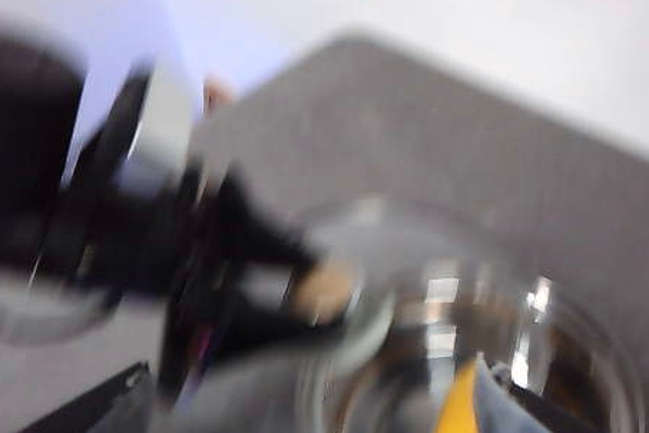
Am I to the right of the pot seen at (570,343), meaning I should slide left?
a. No
b. Yes
a

Depth estimate for the pot seen at (570,343), please.
a. 0.681 metres
b. 0.480 metres
b

